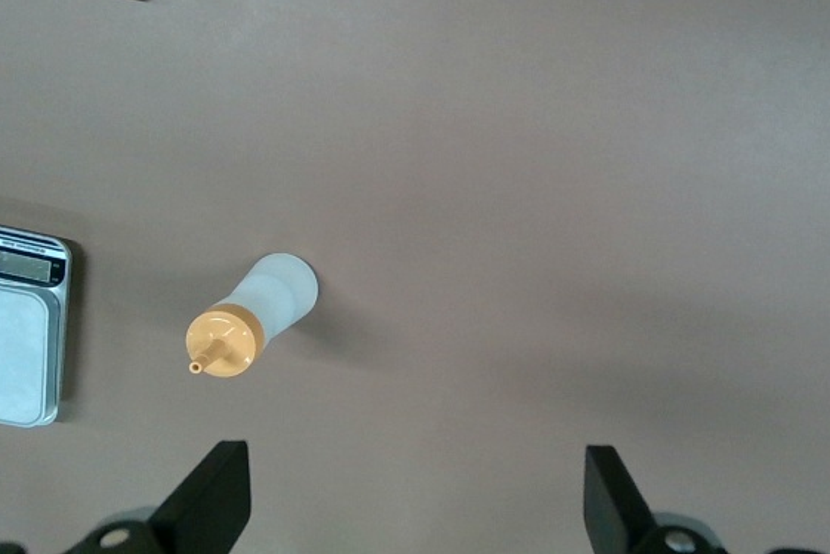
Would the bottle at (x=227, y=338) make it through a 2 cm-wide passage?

No

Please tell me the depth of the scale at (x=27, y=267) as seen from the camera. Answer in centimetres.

Its depth is about 55.6 cm.

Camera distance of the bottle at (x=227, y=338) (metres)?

Roughly 0.422 m.

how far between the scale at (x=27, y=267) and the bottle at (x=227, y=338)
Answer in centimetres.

Approximately 29.0 cm.

